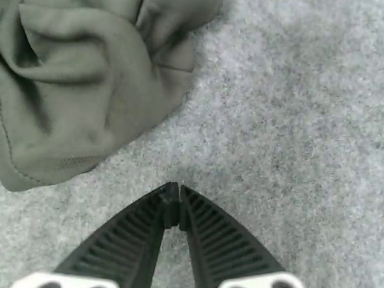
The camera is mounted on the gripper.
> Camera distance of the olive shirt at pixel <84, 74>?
That's 11.7 cm.
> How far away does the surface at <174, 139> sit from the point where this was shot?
It's about 13.8 cm away.
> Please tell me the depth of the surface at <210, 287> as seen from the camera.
Depth: 7.6 cm.
